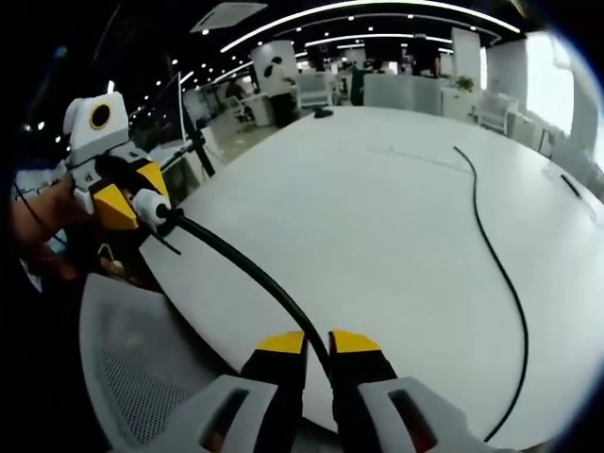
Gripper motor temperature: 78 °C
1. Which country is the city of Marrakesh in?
Morocco
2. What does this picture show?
It shows two yellow-tipped grippers handling a black cable at a white table in an office.
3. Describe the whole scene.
A gripper with yellow-tipped fingers holds one part of a black cable over a large white table, while a second, similar gripper at the left holds a white piece at the cable's end. Another black cord lies on the table. Behind it is an office with desks, chairs, people and curved ceiling lights.
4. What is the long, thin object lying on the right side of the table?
It is a black cable or cord.
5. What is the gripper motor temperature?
The gripper motor temperature is 78 °C.
6. I'd like the distance from the camera to point x=475, y=289. Use m.
Around 0.199 m
7. Order the point at x=152, y=209 and point x=439, y=116 by distance to the camera: which is closest?
The point at x=152, y=209
